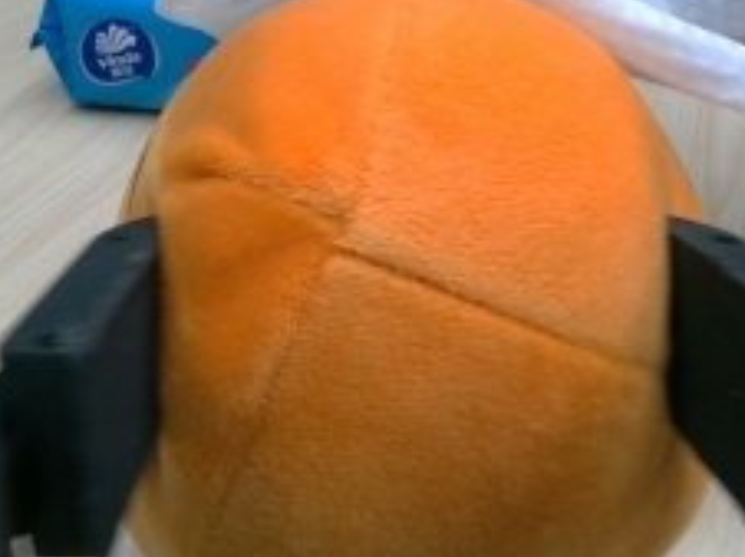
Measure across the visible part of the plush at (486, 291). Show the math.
Actual size ≈ 6.0 cm
Edges: (161, 299), (665, 288)
Size in the image = √((665 - 161)² + (299 - 288)²) = 504 px
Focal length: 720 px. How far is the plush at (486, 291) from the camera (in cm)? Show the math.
Distance = focal length · actual size / size in the image = 720 · 6.0 / 504 = 8.6 cm
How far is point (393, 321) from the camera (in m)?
0.076
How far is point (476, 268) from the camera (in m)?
0.077
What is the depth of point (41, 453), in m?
0.066
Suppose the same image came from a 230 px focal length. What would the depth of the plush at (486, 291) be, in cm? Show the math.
Distance = focal length · actual size / size in the image = 230 · 6.0 / 504 = 2.7 cm
